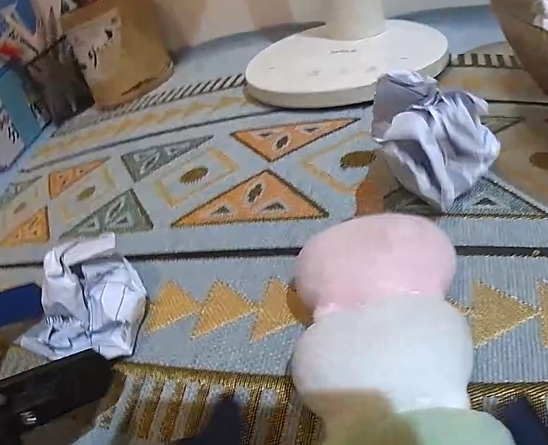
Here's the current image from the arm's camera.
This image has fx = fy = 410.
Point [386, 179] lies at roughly 195 mm from the camera.
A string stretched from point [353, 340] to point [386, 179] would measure 110 mm.
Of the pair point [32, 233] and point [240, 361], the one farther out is point [32, 233].
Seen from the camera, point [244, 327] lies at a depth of 157 mm.
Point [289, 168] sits 224 mm from the camera.
